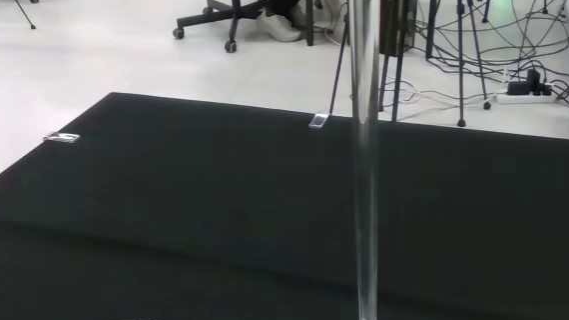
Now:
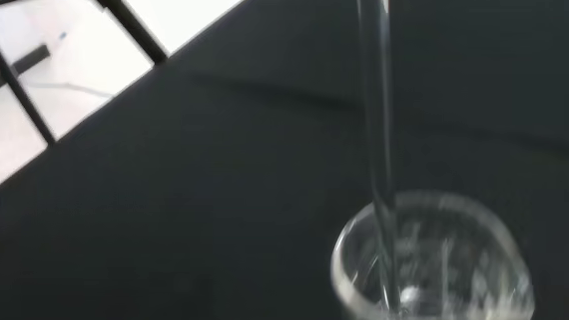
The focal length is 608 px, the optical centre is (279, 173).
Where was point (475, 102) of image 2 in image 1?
[208, 237]
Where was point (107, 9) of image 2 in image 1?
out of view
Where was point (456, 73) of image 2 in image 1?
[198, 213]
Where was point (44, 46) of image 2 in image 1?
out of view
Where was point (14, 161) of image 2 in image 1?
out of view
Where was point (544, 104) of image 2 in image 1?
[254, 236]
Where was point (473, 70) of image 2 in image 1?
[210, 211]
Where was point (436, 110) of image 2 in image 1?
[180, 244]
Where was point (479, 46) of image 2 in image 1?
[217, 191]
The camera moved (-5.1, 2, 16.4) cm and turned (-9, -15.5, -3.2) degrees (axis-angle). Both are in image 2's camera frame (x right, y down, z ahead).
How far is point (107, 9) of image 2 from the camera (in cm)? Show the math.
Match in image 1: out of view, so can't triangulate
Depth by eye ≈ 60.7 cm
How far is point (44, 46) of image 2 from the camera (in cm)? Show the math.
Match in image 1: out of view, so can't triangulate
Depth by eye ≈ 235.8 cm
